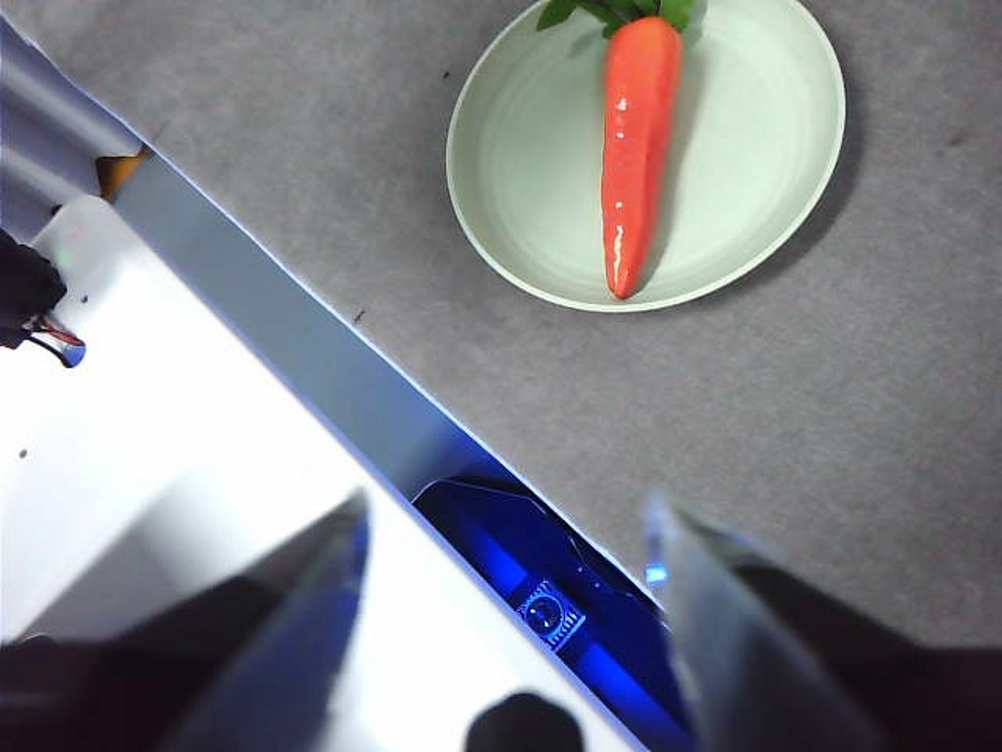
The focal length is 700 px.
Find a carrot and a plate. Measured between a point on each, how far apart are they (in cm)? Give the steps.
Carrot: pixel (637, 141), depth ≈ 34.6 cm
Plate: pixel (750, 174), depth ≈ 35.2 cm
Difference across the image ≈ 5.9 cm
Depth difference = 35.2 - 34.6 = 0.6 cm
Distance = √(difference across the image² + depth difference²) = √(5.9² + 0.6²) = 5.9 cm
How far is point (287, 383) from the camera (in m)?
0.428
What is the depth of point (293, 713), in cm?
9.5
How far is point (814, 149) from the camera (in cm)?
33.3
